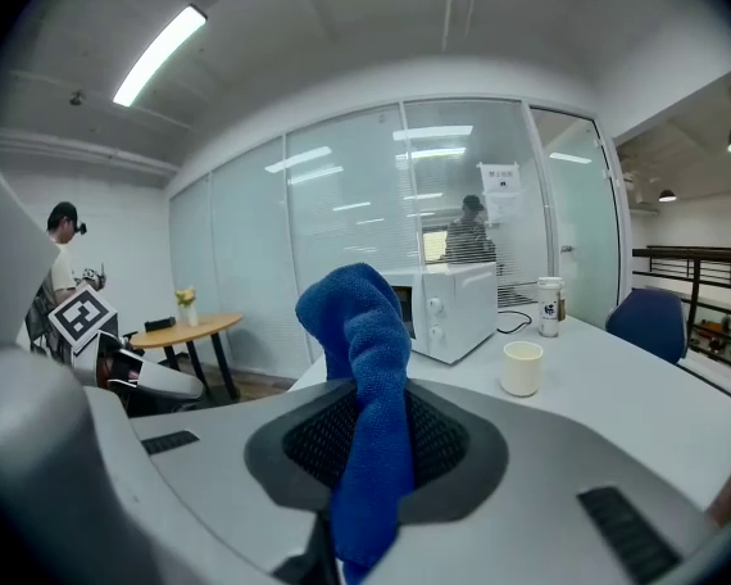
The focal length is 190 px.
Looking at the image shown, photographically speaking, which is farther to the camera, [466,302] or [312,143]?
[312,143]

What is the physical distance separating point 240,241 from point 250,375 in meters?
1.436

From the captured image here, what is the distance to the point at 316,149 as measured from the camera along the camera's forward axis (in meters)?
1.405

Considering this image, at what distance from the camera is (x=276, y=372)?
1882 mm

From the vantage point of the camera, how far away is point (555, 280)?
0.432 metres

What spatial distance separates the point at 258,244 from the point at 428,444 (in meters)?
1.979

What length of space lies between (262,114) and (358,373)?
8.355 feet

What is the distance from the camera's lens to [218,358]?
1450 mm

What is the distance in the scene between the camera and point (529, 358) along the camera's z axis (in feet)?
0.929

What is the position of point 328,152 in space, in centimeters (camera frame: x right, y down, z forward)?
(-32.3, -116.3, 138.6)

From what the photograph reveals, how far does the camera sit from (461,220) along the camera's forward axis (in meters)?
1.253

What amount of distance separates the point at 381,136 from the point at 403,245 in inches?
35.81

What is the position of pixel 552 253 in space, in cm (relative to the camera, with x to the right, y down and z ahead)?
(147.3, -29.4, 113.1)

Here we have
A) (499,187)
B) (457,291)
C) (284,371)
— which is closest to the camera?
(457,291)

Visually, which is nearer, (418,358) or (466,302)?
(466,302)

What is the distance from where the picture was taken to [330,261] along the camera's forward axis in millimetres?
1540

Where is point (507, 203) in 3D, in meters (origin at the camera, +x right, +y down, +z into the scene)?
(1.051, -0.660, 1.147)

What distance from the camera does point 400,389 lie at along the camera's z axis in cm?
9.0

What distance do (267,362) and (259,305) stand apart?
60.6 centimetres

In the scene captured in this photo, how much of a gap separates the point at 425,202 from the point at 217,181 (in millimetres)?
2210

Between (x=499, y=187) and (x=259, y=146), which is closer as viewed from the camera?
(x=499, y=187)

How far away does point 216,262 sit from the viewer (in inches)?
72.93

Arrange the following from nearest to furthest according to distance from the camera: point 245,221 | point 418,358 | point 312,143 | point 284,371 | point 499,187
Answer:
point 418,358 → point 499,187 → point 312,143 → point 245,221 → point 284,371
